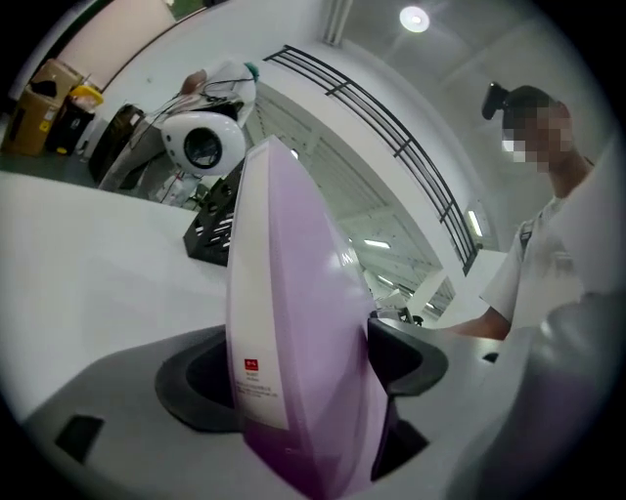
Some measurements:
How far do you reckon the point at (x=386, y=224) is from the point at (x=370, y=212) (m)?
0.48

Range to the point at (x=174, y=192) (m)?
1.78

Between the point at (x=188, y=274) and the point at (x=386, y=224), which is nearer the lens?
point at (x=188, y=274)

please estimate depth for the point at (x=381, y=210)
In m, please.
2.85

What is the true 3D distance from the point at (x=381, y=210) to the point at (x=357, y=123) (m)?
1.73

